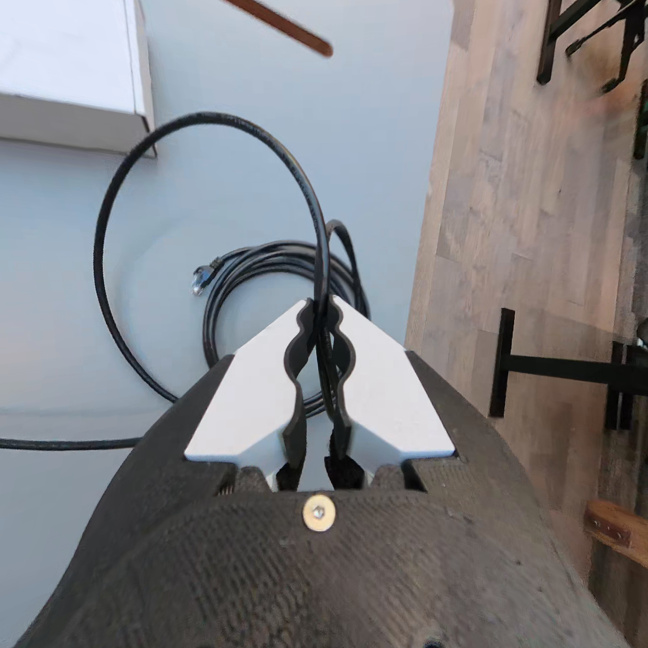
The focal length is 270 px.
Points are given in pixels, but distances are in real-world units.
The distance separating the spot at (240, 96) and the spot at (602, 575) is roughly 2.98 m.
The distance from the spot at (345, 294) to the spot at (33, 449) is 0.30 m.
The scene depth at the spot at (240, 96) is 0.27 m.
